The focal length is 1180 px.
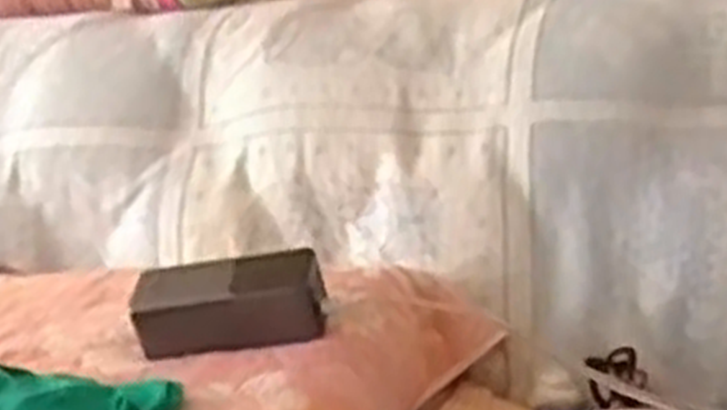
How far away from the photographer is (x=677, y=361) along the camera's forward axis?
925 millimetres

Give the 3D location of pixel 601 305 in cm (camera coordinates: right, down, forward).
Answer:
(19.1, 8.1, 93.1)

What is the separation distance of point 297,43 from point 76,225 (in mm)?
260

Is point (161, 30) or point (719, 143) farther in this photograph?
point (161, 30)

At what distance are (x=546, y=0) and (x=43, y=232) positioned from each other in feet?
1.646

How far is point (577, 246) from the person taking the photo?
942mm

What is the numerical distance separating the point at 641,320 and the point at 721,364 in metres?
0.072

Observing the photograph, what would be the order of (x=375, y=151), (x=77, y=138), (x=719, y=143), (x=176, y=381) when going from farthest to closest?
(x=77, y=138) > (x=375, y=151) > (x=719, y=143) > (x=176, y=381)

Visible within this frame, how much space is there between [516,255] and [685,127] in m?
0.168

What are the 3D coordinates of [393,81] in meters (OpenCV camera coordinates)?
(0.027, -0.105, 1.010)

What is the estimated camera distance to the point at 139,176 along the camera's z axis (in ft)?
3.561

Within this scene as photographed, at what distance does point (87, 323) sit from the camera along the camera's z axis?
0.901m

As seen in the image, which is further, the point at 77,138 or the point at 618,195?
the point at 77,138

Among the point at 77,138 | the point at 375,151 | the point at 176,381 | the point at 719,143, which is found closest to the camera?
the point at 176,381

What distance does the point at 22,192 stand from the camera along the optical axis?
43.99 inches

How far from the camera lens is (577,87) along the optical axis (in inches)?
36.99

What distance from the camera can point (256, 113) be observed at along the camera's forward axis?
106.0cm

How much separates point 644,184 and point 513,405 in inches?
8.12

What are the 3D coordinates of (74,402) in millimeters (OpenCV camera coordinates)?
(-180, 124, 755)

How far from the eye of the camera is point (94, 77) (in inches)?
44.68

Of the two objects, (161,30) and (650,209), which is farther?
(161,30)

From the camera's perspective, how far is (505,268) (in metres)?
0.950

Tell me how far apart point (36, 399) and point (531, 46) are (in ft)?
1.624
